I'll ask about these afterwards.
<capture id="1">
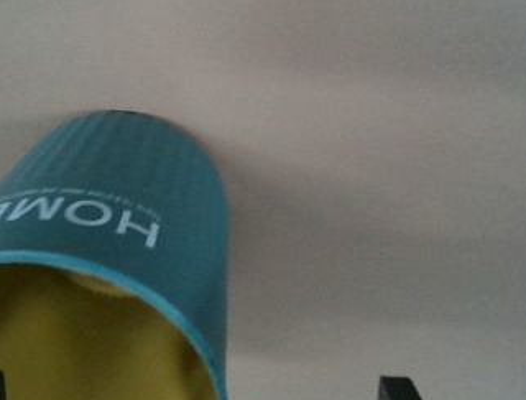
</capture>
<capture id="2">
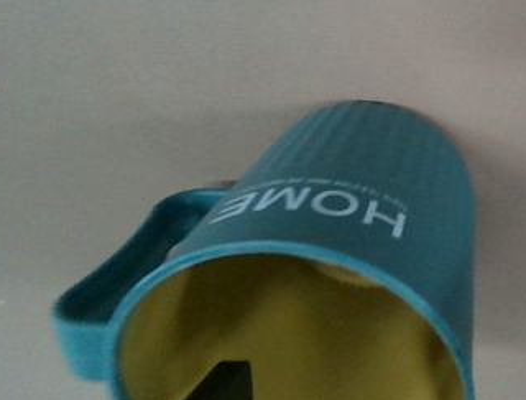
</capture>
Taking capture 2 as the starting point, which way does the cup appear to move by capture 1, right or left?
left

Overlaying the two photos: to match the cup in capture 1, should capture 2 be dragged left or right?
left

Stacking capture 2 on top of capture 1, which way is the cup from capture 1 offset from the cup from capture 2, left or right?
left

